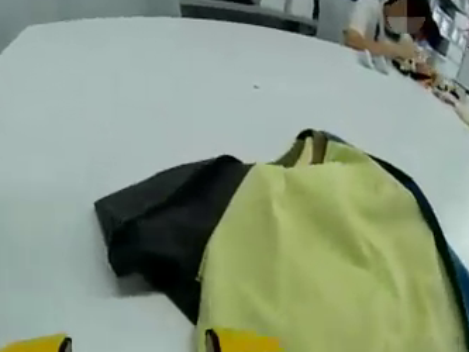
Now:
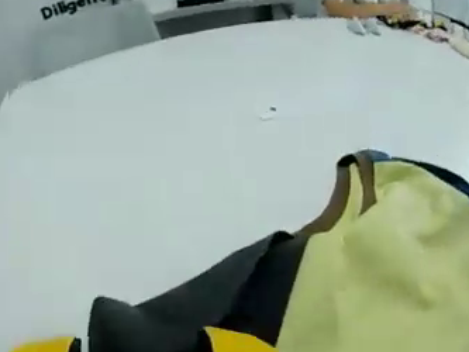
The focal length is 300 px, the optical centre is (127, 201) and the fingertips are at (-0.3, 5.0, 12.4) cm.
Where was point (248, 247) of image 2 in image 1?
[199, 161]
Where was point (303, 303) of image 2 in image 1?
[242, 207]
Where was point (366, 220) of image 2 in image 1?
[308, 170]
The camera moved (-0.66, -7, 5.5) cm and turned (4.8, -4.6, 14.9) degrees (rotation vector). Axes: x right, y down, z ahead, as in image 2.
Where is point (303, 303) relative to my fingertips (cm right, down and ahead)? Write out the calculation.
Match in image 1: (242, 207)
Lens distortion: too large to triangulate
Depth by eye ≈ 16.6 cm
Right of the camera ≈ 11.7 cm
Down from the camera ≈ 6.8 cm
Offset = (right, down, depth) − fingertips = (11.7, 6.8, 16.6) − (-0.3, 5.0, 12.4) = (12.0, 1.8, 4.2) cm
If I closed now, would that point be between the fingertips? no
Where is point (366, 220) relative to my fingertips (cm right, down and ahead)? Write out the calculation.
Match in image 1: (308, 170)
Lens distortion: too large to triangulate
Depth by eye ≈ 18.0 cm
Right of the camera ≈ 18.9 cm
Down from the camera ≈ 1.5 cm
Offset = (right, down, depth) − fingertips = (18.9, 1.5, 18.0) − (-0.3, 5.0, 12.4) = (19.2, -3.5, 5.6) cm
If I closed now, would that point be between the fingertips? no
